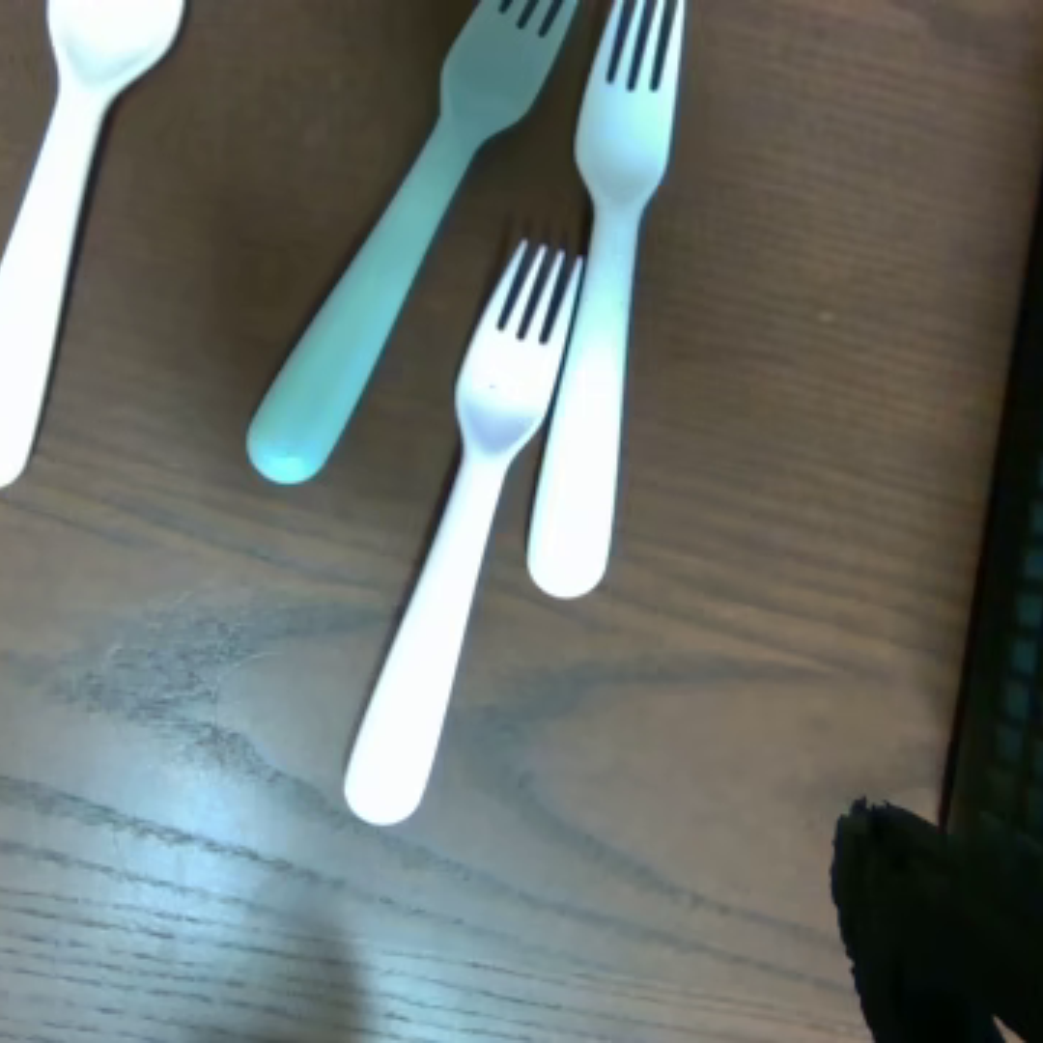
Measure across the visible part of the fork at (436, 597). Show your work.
Actual size ≈ 16.3 cm
Endpoints: (365, 818), (548, 252)
Apparent size = √((548 - 365)² + (818 - 252)²) = 595 px
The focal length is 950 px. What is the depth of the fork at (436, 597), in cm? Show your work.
Depth = focal length × actual size / apparent size = 950 × 16.3 / 595 = 26.0 cm
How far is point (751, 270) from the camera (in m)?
0.261
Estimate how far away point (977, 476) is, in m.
0.268
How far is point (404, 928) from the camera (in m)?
0.265
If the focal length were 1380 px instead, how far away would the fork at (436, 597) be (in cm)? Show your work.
Depth = focal length × actual size / apparent size = 1380 × 16.3 / 595 = 37.8 cm
